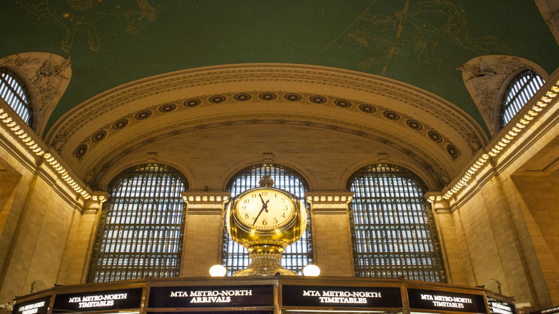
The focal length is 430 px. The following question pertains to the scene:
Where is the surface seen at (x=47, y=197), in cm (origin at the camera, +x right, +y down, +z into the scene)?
(-741, 130, 1359)

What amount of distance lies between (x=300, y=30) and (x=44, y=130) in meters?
8.61

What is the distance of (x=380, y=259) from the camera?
1507 cm

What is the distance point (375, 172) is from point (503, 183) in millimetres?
5223

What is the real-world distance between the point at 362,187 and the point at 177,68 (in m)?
8.25

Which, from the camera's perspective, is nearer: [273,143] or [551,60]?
[551,60]

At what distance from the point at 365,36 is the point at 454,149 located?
5.67 metres

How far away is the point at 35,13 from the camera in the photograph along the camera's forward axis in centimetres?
1109

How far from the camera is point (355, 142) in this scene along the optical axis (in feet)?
57.8

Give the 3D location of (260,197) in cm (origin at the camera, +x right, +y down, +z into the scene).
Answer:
(-11, 24, 256)

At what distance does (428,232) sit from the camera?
15828 millimetres

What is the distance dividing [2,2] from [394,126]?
13.3m

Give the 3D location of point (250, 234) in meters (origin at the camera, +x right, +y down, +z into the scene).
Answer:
(-0.16, 0.44, 2.43)

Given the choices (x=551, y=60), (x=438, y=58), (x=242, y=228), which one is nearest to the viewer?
(x=242, y=228)

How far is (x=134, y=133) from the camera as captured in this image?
1706 centimetres

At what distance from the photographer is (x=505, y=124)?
13.2 metres

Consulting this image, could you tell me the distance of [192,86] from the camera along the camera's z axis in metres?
15.4

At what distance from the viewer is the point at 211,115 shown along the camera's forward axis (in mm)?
17312

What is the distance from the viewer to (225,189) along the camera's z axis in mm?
16172

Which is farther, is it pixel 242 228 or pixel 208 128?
pixel 208 128

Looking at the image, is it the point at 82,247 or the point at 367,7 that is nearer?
the point at 367,7

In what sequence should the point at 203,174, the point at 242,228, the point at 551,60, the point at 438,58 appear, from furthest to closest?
the point at 203,174, the point at 438,58, the point at 551,60, the point at 242,228

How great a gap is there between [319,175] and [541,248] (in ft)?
25.3
